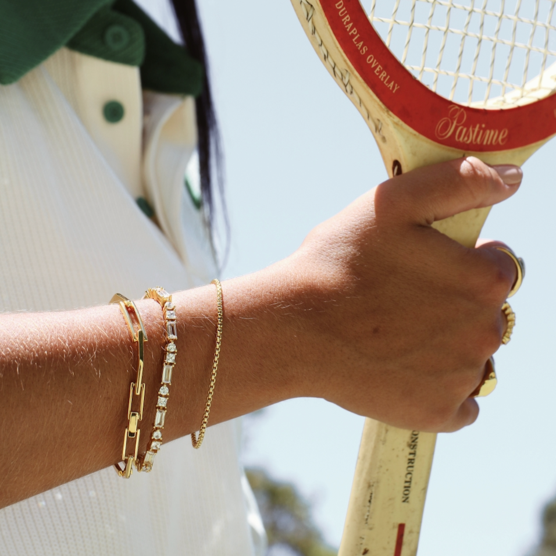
- Depth reading at the gold ring near (517, 267), in inches? Reply in plain English.
- Somewhere near 13.7in.
- Give me the depth of the gold chain link bracelet near (132, 389). Give it in inches. Reply in plain English.
- About 11.3in from the camera.
- Let me know the depth of the thin gold box chain bracelet near (214, 367). Give it in inches. Reply in plain English.
- Depth: 11.9in.
